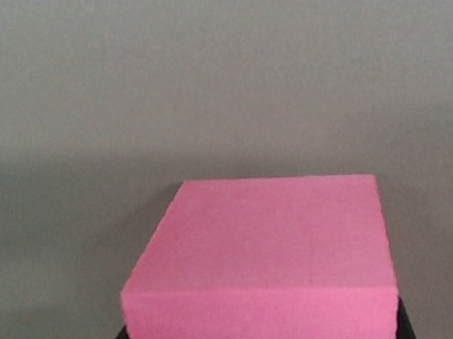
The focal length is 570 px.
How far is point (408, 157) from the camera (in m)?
0.18
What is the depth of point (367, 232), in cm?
13.9
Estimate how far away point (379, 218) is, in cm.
14.6
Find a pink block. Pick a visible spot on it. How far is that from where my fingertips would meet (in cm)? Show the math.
Where the fingertips would meet: at (272, 317), depth ≈ 16.4 cm
Pink block: at (258, 296), depth ≈ 11.7 cm
Ahead = object depth − fingertip depth = 11.7 − 16.4 = -4.7 cm
Right of the fingertips ≈ 0.0 cm
Down from the fingertips ≈ -2.2 cm
Straight-line distance = √(ahead² + right² + down²) = √((-4.7)² + 0.0² + (-2.2)²) = 5.2 cm
